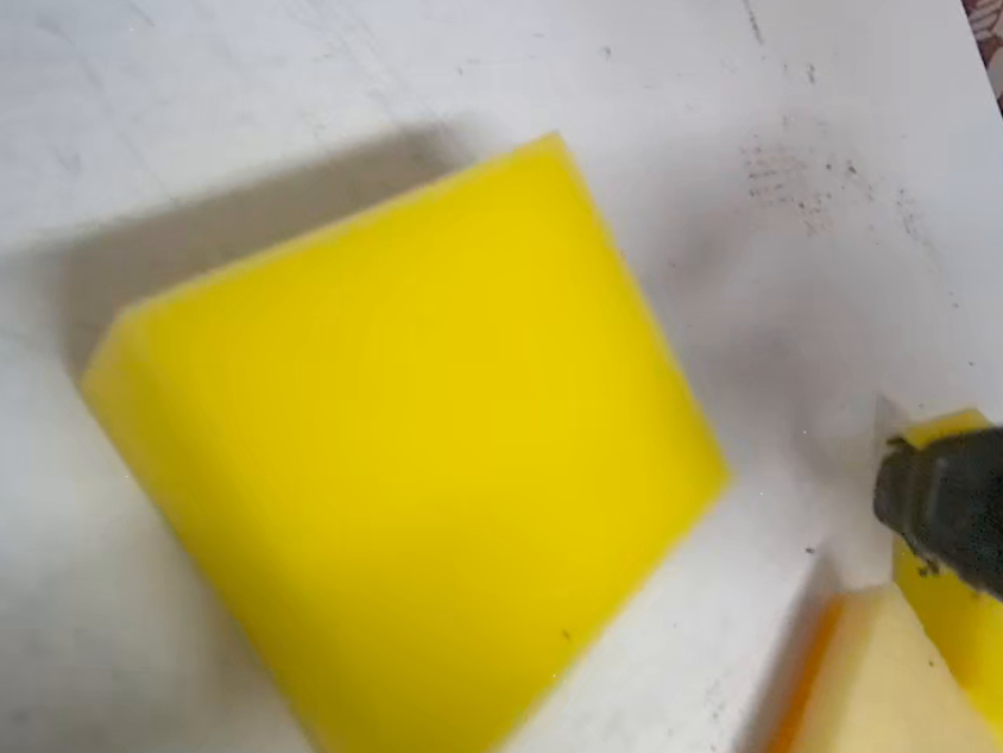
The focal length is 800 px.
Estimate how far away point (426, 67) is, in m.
0.17
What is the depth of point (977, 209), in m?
0.36
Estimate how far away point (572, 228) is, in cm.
14.3
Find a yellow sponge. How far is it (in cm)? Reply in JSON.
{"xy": [397, 412], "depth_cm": 11.4}
